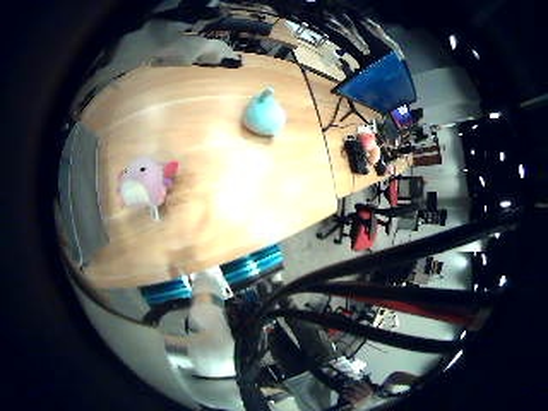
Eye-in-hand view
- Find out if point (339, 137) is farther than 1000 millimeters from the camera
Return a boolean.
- False
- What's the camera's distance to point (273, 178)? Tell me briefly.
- Looks like 394 millimeters.
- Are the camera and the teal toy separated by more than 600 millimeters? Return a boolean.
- False
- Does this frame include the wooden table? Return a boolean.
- True
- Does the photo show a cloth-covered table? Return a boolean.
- False
